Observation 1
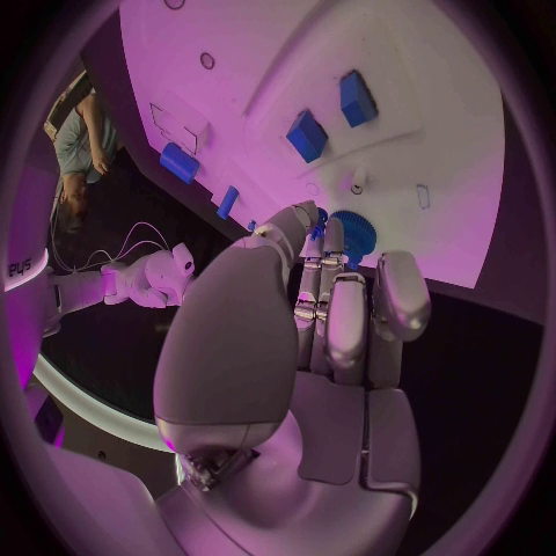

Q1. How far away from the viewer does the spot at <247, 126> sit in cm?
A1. About 11.6 cm.

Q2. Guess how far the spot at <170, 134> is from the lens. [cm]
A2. About 13.8 cm.

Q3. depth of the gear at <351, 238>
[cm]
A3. About 15.7 cm.

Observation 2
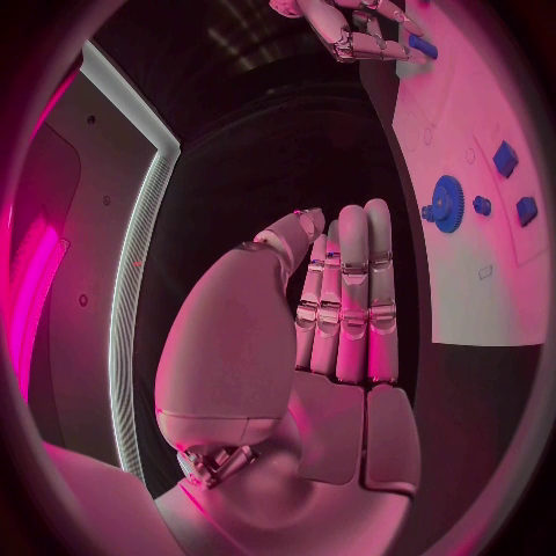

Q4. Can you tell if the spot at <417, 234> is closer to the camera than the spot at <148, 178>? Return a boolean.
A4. True

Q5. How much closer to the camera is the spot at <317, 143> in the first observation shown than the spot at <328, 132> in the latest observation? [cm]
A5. 51.8 cm.

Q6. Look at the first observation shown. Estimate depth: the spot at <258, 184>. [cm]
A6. About 19.2 cm.

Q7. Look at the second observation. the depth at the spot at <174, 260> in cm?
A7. About 90.6 cm.

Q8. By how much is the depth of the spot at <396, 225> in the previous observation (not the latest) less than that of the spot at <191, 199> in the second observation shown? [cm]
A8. 83.5 cm.

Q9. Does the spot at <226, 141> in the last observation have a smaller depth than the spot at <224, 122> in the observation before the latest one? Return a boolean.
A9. False

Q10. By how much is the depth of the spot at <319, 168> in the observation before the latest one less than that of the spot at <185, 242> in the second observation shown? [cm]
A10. 75.6 cm.

